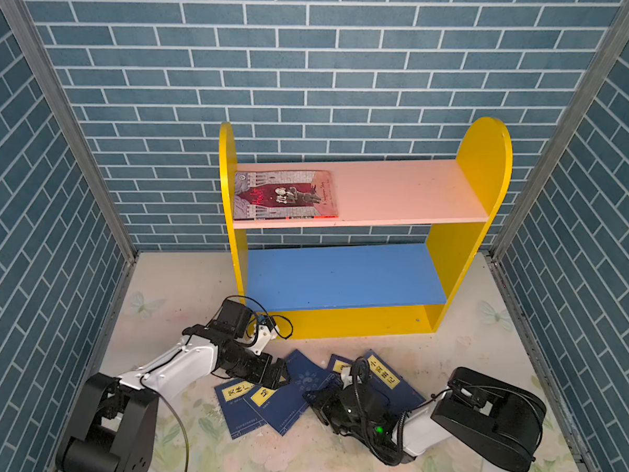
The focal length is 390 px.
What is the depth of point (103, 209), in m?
1.131
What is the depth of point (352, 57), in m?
0.837
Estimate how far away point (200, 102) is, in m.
0.919
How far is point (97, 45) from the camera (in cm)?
82.6
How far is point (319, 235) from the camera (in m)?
1.248
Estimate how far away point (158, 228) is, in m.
1.219
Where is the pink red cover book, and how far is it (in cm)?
(261, 194), 76.4 cm
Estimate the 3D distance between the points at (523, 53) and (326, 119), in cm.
44.6
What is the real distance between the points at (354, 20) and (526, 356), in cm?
90.1
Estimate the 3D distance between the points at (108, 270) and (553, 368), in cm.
128.9
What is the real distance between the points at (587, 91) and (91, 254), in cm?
129.6
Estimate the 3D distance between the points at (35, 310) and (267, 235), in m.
0.660
